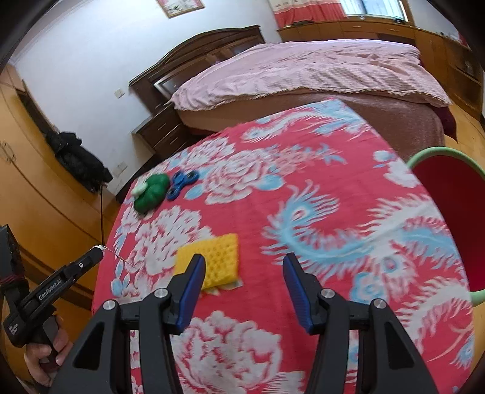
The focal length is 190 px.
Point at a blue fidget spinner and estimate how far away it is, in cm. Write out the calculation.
Location: (181, 179)
Endpoints: (167, 192), (194, 170)
Size in the image = sqrt((194 - 167)^2 + (192 - 170)^2) = 35 px
Physical size: about 6.4 cm
Depth = focal length * physical size / size in the image = 190 * 6.4 / 35 = 34.7 cm
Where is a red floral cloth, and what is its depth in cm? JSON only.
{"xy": [309, 181], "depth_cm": 21.3}
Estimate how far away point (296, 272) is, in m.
0.10
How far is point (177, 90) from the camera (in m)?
1.50
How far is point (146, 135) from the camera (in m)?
1.44
